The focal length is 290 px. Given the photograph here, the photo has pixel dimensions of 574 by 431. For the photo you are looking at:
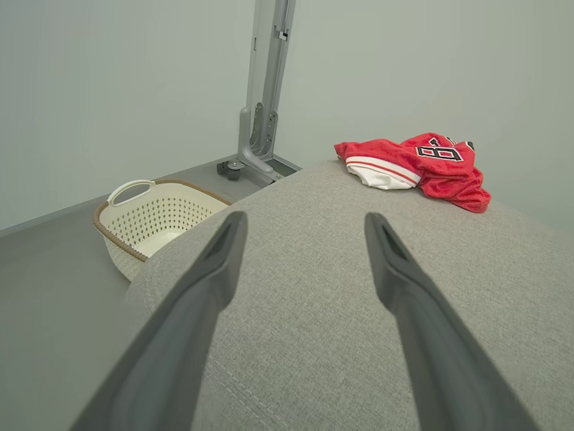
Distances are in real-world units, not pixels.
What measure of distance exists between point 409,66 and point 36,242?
3.273 ft

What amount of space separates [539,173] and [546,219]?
0.119 m

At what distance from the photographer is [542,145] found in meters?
0.630

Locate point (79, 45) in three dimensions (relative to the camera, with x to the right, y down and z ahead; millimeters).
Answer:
(-400, -328, 547)

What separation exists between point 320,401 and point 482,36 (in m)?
0.803

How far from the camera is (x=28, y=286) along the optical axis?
1.859ft

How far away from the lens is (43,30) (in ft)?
1.622

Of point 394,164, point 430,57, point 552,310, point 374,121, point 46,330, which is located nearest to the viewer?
point 552,310

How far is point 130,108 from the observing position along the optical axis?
26.73 inches

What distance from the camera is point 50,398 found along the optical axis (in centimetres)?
43.0

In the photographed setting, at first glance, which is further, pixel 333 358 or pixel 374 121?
pixel 374 121

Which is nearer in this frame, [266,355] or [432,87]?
[266,355]

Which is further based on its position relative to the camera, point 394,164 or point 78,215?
point 78,215

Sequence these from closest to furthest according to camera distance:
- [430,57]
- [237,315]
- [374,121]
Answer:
[237,315] → [430,57] → [374,121]

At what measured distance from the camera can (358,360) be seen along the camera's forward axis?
0.721 ft

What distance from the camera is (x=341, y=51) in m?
0.830

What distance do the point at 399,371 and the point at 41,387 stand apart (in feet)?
1.730

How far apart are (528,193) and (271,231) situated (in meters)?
0.714

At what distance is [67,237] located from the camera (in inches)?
26.97

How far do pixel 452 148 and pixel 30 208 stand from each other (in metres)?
0.820

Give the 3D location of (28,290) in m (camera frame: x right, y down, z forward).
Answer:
(-0.495, 0.144, 0.559)

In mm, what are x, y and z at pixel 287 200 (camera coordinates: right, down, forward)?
(1, -20, 376)

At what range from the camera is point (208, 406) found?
21.6cm
